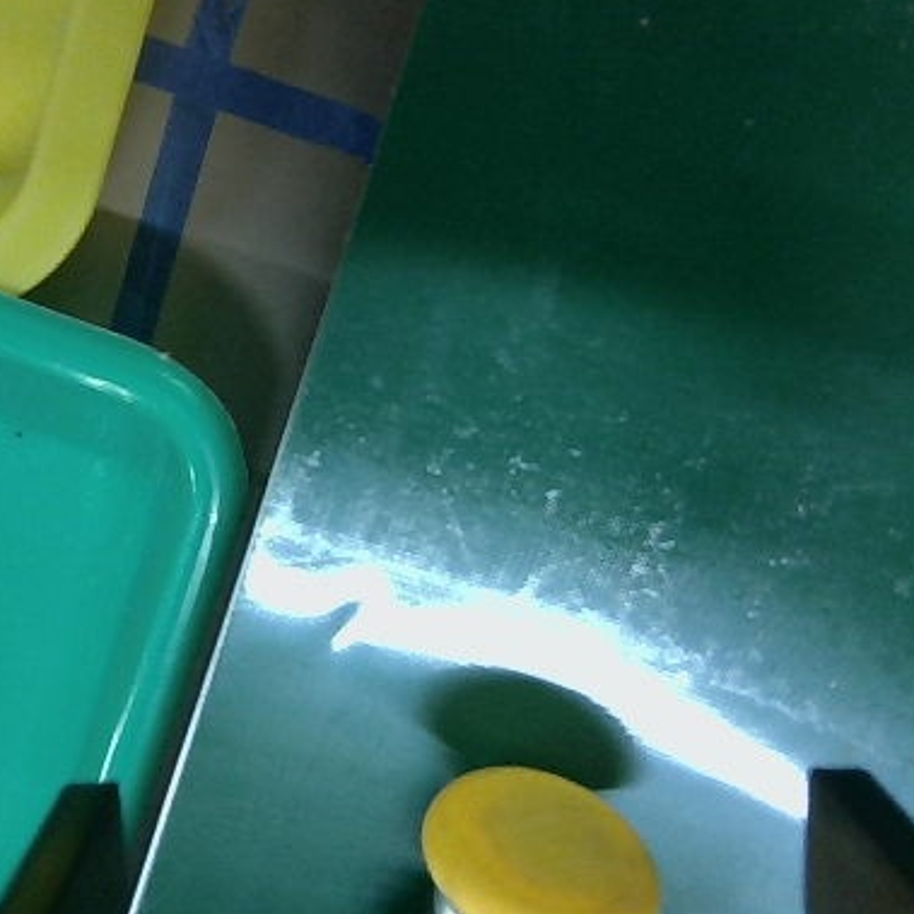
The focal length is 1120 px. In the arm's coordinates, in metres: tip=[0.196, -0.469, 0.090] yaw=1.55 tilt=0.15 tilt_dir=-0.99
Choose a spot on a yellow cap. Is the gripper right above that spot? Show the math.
Yellow cap: at (543, 862)
Spot straight below the gripper: (466, 701)
Error right in the picture ~ 0.013 m
Error up in the picture ~ -0.019 m
Picture right, in the arm's axes = (cos(yaw), sin(yaw)) = (cos(1.55), sin(1.55)) = (0.021, 1.000)
Picture up, in the arm's axes = (-sin(yaw), cos(yaw)) = (-1.000, 0.021)
Move = error right * picture right + error up * picture up = 0.013 * (0.021, 1.000) + (-0.019) * (-1.000, 0.021) = (0.019, 0.013) m
New position = tip + move = (0.196, -0.469) + (0.019, 0.013) = (0.215, -0.456) m
Distance to move = sqrt(0.019**2 + 0.013**2) = 0.023 m
Lined up (within 0.02 m)? 0.023 >= 0.02, so no
